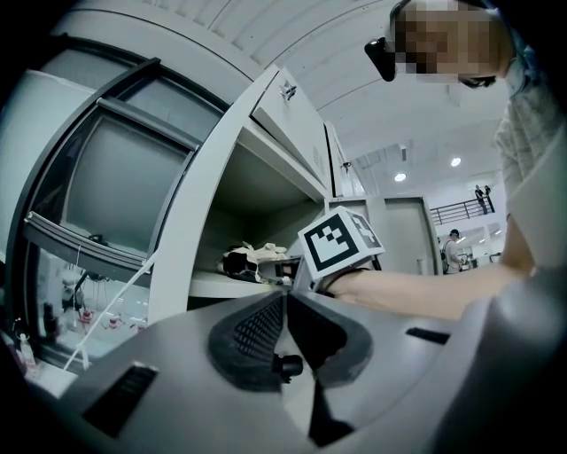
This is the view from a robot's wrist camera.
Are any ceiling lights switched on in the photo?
Yes, they are

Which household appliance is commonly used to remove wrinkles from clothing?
An iron

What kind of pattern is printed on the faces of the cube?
Black and white square marker pattern

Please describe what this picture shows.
A fisheye view past dark gripper fingers shows a person's arm beside an open pale cabinet with items inside, in a bright indoor space with a large window frame on the left.

Let me know the depth of the surface at column 161, row 187. I need it in centimetres. Answer in JSON.
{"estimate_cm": 57.5}

